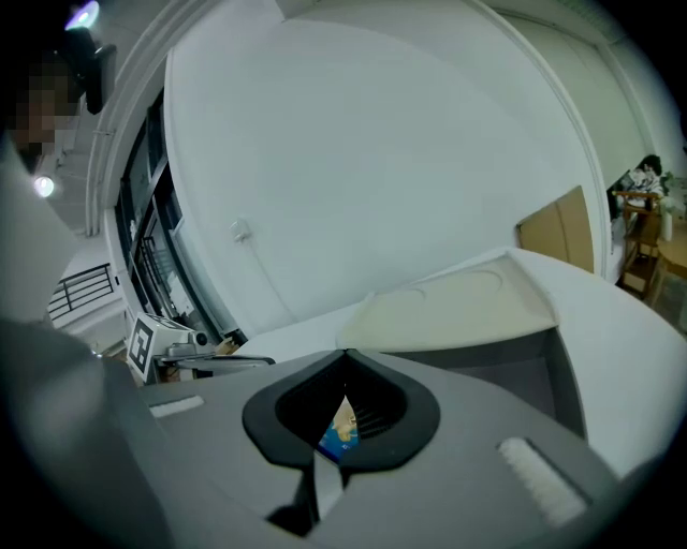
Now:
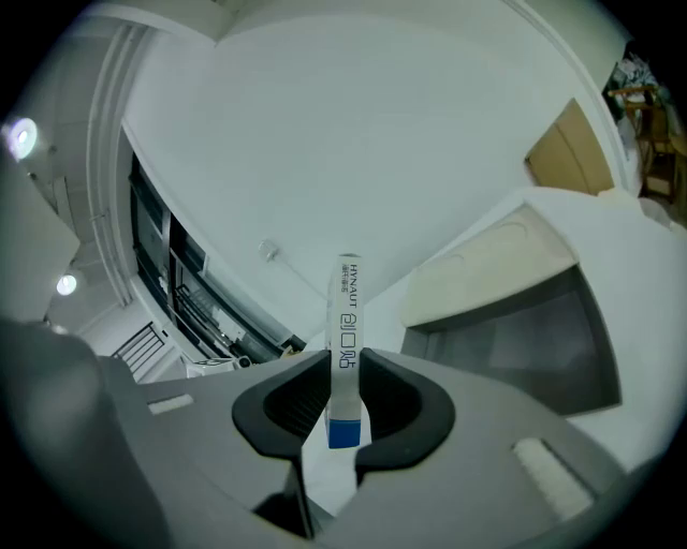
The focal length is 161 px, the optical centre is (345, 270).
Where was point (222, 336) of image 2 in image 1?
[171, 305]
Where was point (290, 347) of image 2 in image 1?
[230, 339]
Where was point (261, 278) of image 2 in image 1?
[224, 257]
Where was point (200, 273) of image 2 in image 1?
[170, 232]
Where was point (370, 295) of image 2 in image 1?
[326, 309]
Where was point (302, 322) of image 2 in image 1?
[250, 316]
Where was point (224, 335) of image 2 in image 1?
[173, 304]
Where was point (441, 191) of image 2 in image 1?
[426, 228]
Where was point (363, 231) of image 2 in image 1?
[338, 242]
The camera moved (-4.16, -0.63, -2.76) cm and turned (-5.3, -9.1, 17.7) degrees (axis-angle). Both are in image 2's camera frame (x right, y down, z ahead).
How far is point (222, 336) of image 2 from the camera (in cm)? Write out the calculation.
Match in image 1: (171, 305)
Lens distortion: too large to triangulate
Depth by eye ≈ 189.2 cm
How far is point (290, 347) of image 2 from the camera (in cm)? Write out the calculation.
Match in image 1: (230, 339)
Lens distortion: too large to triangulate
Depth by eye ≈ 94.8 cm
